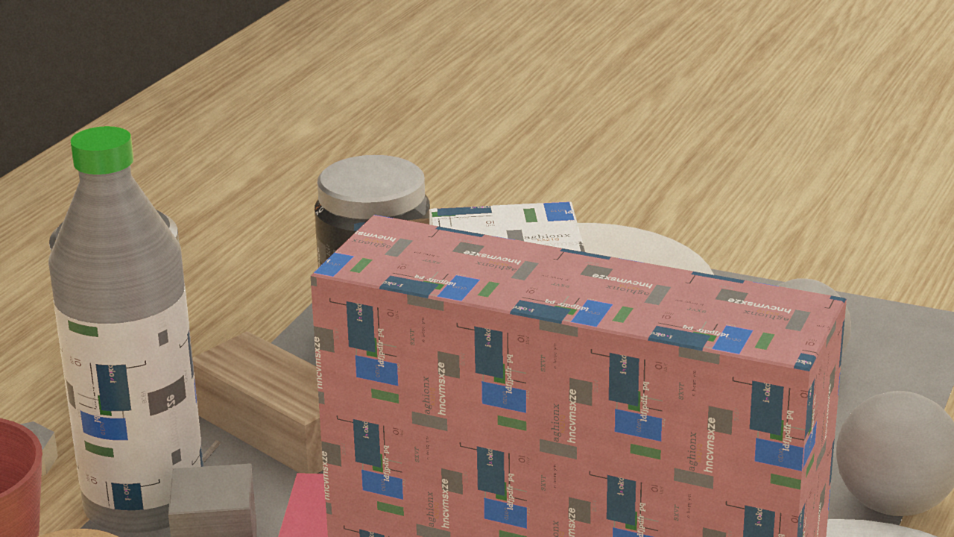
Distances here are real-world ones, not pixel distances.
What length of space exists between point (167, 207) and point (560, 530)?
0.736 m

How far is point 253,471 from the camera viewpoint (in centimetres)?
106.4

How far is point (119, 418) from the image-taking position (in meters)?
0.979

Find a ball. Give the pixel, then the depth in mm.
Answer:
[897, 453], 977 mm

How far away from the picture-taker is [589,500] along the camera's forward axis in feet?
2.234

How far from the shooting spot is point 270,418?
106.0cm

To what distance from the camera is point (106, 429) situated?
0.984 meters

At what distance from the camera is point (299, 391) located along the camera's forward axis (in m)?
1.067

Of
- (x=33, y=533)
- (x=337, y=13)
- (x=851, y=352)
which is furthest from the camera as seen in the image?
(x=337, y=13)

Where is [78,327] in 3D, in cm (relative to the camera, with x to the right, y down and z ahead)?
(-20.3, 3.0, 95.8)

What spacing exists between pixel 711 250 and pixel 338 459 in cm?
61.8

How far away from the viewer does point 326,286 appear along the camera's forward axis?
68.5 cm

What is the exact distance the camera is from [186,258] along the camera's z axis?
4.256 ft

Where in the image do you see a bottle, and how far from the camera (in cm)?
(123, 340), 95.8 cm

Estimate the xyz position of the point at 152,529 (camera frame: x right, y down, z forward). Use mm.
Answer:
(-175, 141, 1014)

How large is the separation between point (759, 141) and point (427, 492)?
80.1cm

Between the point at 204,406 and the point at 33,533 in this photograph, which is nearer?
the point at 33,533

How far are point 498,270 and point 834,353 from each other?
0.124 metres

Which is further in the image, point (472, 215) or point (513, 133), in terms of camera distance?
point (513, 133)
